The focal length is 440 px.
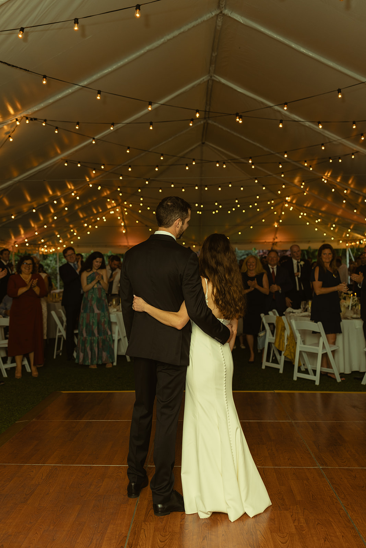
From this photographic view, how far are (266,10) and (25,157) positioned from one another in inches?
177

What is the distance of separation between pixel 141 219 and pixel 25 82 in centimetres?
890

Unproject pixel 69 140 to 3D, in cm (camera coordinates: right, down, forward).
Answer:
(-201, -238, 778)

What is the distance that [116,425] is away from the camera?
3537 mm

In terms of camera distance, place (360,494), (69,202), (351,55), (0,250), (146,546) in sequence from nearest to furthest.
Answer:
(146,546) → (360,494) → (351,55) → (0,250) → (69,202)

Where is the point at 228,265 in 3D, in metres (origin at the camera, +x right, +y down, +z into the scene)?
(0.24, -0.04, 2.29)

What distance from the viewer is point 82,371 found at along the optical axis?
5.88 metres

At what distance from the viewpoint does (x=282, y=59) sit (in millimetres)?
6188

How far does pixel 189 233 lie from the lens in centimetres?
1526

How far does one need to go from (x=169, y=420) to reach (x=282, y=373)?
374 centimetres

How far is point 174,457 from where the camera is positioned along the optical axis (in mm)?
2189

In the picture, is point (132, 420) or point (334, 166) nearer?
point (132, 420)

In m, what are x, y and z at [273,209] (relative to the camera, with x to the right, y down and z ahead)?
(2.91, -2.06, 14.02)

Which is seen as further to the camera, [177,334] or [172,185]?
[172,185]

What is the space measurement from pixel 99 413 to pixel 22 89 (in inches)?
168

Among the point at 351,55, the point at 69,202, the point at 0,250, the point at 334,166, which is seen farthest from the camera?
the point at 69,202

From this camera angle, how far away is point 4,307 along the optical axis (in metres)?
6.62

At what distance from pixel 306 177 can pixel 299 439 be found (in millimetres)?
8365

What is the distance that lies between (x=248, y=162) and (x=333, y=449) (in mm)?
9300

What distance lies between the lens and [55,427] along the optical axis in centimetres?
350

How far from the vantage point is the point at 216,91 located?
8398 millimetres

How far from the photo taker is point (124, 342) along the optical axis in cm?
660

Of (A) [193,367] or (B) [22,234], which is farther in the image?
(B) [22,234]
